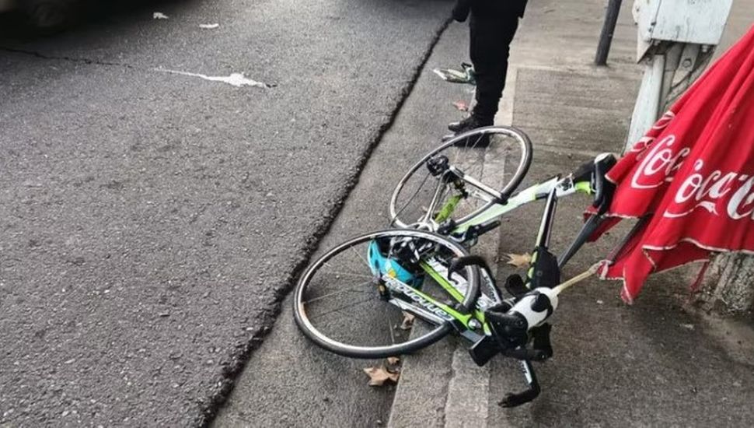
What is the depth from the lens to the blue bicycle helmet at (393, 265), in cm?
294.7
